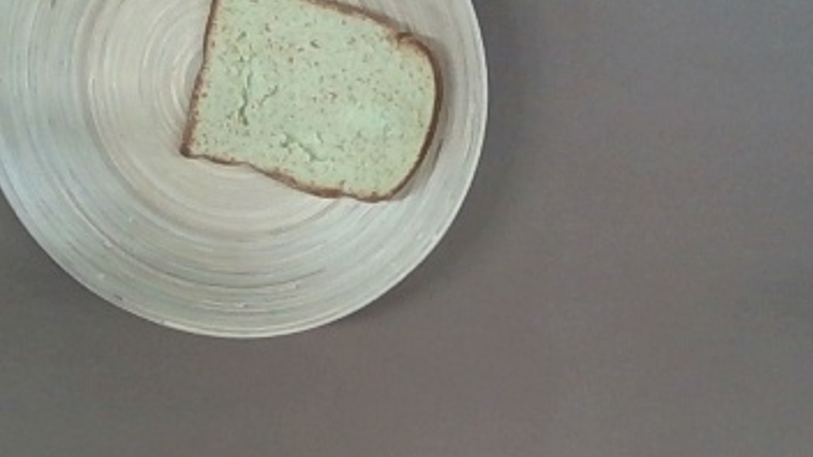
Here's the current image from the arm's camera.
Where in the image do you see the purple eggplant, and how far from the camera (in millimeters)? There isn't a purple eggplant in this view.
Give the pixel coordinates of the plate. (x=86, y=132)
